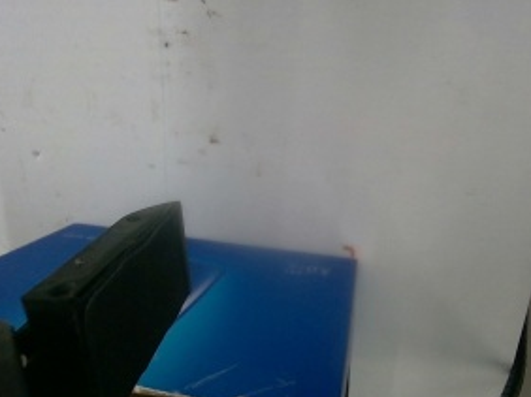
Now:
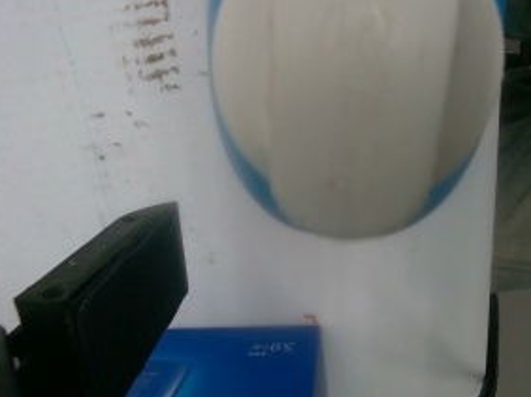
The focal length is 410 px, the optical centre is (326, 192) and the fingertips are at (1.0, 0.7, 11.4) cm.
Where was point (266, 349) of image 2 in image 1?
[302, 269]
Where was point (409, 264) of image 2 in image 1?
[465, 208]
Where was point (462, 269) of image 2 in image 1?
[517, 226]
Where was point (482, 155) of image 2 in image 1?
out of view
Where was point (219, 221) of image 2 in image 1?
[274, 131]
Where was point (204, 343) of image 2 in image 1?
[239, 253]
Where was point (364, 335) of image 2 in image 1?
[400, 280]
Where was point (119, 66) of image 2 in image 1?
out of view
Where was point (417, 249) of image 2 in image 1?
[475, 193]
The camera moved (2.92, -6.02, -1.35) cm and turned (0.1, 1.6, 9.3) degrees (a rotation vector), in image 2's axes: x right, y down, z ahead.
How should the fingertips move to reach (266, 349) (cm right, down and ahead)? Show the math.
In image 1: (302, 269)
Lens distortion: small
Without the rotation = (302, 269) rotated by (-0.1, -1.6, -9.3) degrees = (303, 274)
Parallax in y = 274 − 349 = -75 px
Pixels from centre = 274 − 192 = 82 px
Depth = (focal length × move down − pixels from centre × move ahead) / parallax = (410 × (-6.02) − 82 × (-1.35)) / (-75) = (-2468.2 − (-110.7)) / (-75) = -2357.5 / (-75) = 31.4 cm
Right of the camera = (x − centre x) × depth / focal length = (266 − 326) × 31.4 / 410 = -4.6 cm
Down from the camera = (y − centre y) × depth / focal length = (349 − 192) × 31.4 / 410 = 12.0 cm
From the fingertips = (right, down, depth) − fingertips = (-4.6, 12.0, 31.4) − (1.0, 0.7, 11.4) = (-5.6, 11.3, 20.0) cm
Between the fingers? no
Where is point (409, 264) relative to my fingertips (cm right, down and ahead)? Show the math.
In image 1: (465, 208)
Lens distortion: small
Without the rotation = (465, 208) rotated by (-0.1, -1.6, -9.3) degrees = (453, 187)
Parallax in y = 187 − 264 = -77 px
Pixels from centre = 187 − 192 = -5 px
Depth = (focal length × move down − pixels from centre × move ahead) / parallax = (410 × (-6.02) − (-5) × (-1.35)) / (-77) = (-2468.2 − 6.75) / (-77) = -2474.95 / (-77) = 32.1 cm
Right of the camera = (x − centre x) × depth / focal length = (409 − 326) × 32.1 / 410 = 6.5 cm
Down from the camera = (y − centre y) × depth / focal length = (264 − 192) × 32.1 / 410 = 5.6 cm
From the fingertips = (right, down, depth) − fingertips = (6.5, 5.6, 32.1) − (1.0, 0.7, 11.4) = (5.5, 4.9, 20.7) cm
Between the fingers? no
